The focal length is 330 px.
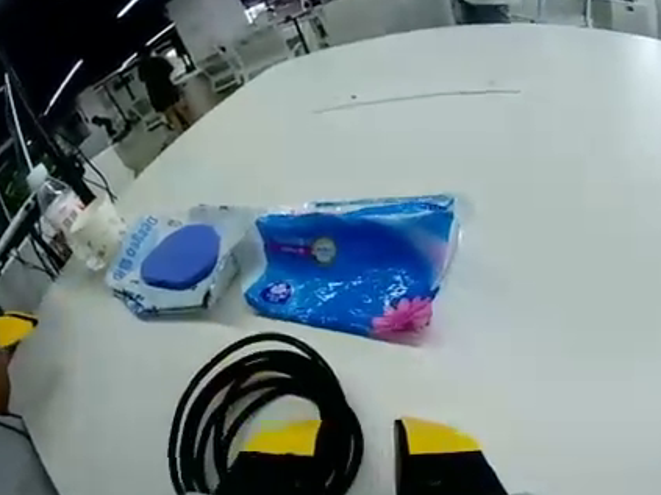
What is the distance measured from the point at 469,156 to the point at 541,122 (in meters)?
0.106

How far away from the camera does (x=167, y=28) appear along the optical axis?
11.939 feet

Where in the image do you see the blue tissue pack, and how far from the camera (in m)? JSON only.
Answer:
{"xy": [353, 263], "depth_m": 0.208}

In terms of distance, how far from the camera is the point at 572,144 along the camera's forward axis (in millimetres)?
232

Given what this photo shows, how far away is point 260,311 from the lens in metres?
0.217

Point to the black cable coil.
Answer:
(252, 406)

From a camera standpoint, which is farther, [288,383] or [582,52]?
[582,52]

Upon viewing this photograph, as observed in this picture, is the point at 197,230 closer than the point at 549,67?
Yes

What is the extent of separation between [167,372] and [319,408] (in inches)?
5.10

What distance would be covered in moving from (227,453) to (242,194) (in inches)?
10.73

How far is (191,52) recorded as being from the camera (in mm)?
3732

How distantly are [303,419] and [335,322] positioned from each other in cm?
5.9

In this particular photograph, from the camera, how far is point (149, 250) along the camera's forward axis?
33.5 centimetres

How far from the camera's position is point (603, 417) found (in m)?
0.096

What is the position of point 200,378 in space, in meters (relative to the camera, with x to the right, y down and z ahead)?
(-0.084, 0.082, 0.188)

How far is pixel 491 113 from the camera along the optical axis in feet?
1.021

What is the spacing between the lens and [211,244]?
0.285m

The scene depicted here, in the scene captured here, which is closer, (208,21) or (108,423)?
(108,423)

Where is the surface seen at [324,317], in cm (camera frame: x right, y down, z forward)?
(-0.4, 4.2, 19.4)
